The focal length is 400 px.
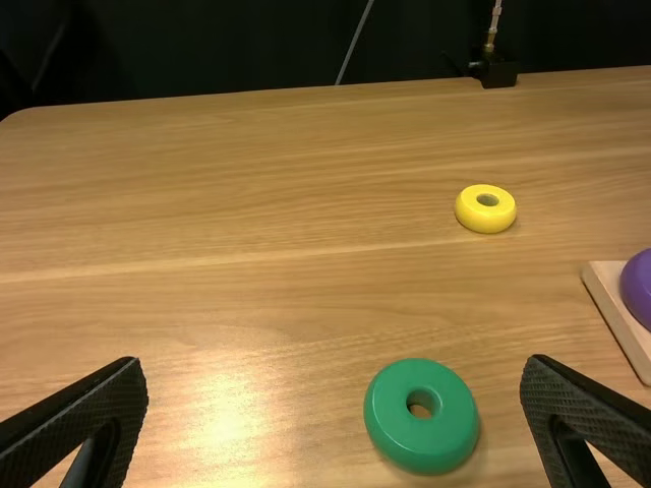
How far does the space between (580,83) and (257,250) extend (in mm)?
525

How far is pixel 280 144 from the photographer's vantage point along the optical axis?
0.450 meters

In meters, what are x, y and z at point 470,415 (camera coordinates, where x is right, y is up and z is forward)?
(0.069, -0.084, 0.192)

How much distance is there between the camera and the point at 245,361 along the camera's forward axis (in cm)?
24.3

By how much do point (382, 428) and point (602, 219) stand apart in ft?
0.886

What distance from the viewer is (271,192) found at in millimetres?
379

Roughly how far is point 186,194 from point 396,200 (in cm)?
20.0

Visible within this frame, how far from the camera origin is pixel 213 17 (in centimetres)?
56.8

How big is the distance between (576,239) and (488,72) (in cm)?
32.2

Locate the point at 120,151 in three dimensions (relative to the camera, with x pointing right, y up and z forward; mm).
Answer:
(-240, 104, 454)

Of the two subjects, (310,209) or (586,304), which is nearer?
(586,304)

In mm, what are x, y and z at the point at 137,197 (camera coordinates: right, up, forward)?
(-185, 43, 383)

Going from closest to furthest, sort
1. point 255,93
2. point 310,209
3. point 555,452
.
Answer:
point 555,452, point 310,209, point 255,93

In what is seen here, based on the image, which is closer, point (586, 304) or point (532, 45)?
point (586, 304)

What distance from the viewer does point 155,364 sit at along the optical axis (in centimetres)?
24.4

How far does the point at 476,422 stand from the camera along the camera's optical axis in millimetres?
191

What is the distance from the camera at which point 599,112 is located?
481 millimetres

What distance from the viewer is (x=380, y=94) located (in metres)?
0.551

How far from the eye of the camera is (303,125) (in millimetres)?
486

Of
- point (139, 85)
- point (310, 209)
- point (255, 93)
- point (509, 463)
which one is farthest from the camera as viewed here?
point (139, 85)

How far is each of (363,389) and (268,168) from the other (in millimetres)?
261

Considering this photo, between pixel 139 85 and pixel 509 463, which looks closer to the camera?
pixel 509 463

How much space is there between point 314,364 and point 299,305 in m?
0.048
